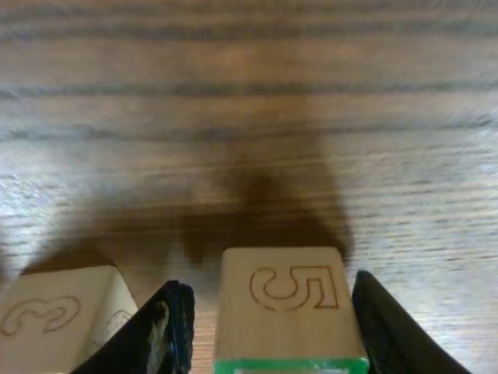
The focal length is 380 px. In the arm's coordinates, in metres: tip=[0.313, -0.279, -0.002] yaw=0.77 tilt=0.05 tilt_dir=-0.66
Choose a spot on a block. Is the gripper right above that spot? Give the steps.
Block: at (286, 322)
Where the gripper would land: (254, 276)
Error right in the image ≈ 0.006 m
Error up in the image ≈ 0.009 m, ignoring height (the point only appears below the landing spot because of the viewpoint)
Image right, in the arm's axes = (cos(yaw), sin(yaw)) = (cos(0.77), sin(0.77)) = (0.718, 0.696)
Image up, in the arm's axes = (-sin(yaw), cos(yaw)) = (-0.696, 0.718)
Move = error right × image right + error up × image up = 0.006 × (0.718, 0.696) + 0.009 × (-0.696, 0.718) = (-0.002, 0.011) m
New position = tip + move = (0.313, -0.279) + (-0.002, 0.011) = (0.311, -0.268) m
Distance to move = √((-0.002)² + 0.011²) = 0.011 m
Lined up (within 0.02 m)? 0.011 < 0.02, so yes
